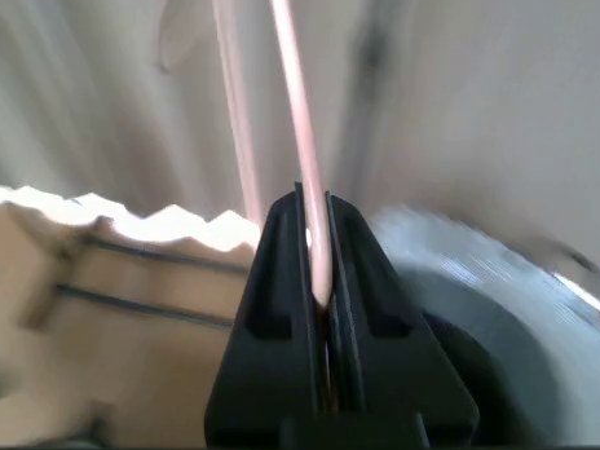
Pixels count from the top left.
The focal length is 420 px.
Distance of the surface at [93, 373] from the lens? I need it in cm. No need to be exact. 98
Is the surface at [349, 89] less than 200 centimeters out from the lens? yes
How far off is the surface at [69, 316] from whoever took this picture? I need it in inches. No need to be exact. 41
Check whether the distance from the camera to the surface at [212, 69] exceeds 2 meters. no
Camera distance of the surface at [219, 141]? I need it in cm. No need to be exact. 91
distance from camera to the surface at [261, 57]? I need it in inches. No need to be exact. 29
